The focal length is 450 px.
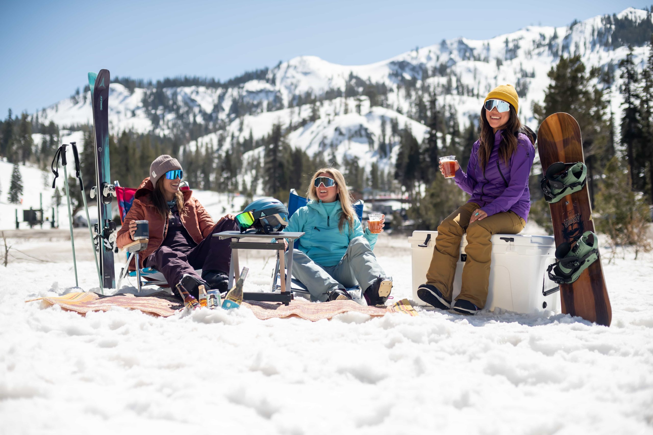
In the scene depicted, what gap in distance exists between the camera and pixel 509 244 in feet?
10.9

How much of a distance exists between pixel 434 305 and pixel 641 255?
22.0ft

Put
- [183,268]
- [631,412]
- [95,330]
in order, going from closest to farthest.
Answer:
[631,412] → [95,330] → [183,268]

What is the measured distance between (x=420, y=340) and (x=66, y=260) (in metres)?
8.38

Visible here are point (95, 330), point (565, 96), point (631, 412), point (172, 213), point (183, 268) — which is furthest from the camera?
point (565, 96)

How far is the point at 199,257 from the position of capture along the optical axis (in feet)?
12.7

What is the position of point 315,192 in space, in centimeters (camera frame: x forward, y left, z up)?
(421, 11, 23)

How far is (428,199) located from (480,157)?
19650 mm

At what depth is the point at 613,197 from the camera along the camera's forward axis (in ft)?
42.1

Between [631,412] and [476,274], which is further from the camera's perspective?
[476,274]

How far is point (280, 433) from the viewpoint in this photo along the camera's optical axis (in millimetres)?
1457

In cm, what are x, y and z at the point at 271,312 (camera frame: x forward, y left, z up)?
(302, 37, -63)

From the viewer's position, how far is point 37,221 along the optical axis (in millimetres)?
35625

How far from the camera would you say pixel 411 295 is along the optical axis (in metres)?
4.45

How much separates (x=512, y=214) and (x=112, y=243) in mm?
3589

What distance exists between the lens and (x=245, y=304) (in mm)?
3250

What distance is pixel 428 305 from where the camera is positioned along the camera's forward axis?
3.65m

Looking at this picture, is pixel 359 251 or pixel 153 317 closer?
pixel 153 317

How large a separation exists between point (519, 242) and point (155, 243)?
9.69 feet

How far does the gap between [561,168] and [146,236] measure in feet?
10.3

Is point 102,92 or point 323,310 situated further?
point 102,92

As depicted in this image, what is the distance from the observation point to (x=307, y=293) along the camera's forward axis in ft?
13.1

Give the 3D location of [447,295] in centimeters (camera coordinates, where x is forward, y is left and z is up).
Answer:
(344, -91, -59)
